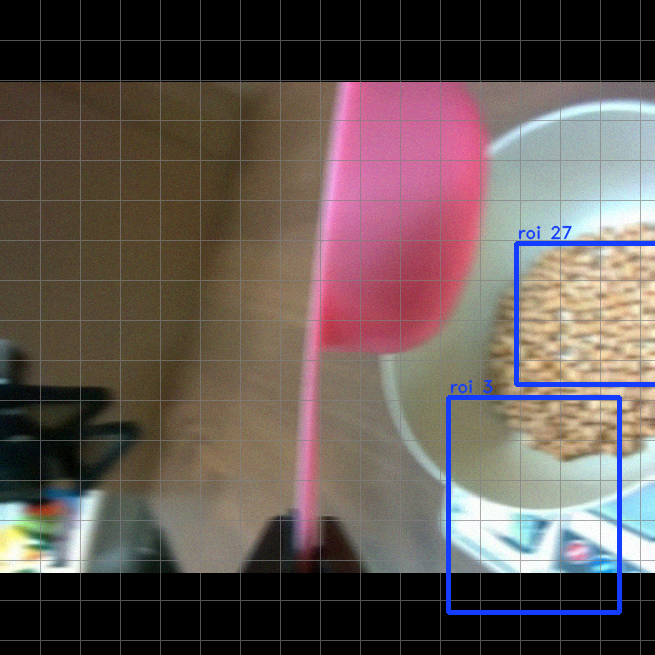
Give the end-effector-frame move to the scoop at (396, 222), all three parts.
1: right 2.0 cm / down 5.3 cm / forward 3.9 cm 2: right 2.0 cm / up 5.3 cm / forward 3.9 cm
2
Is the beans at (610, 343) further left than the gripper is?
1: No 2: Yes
1
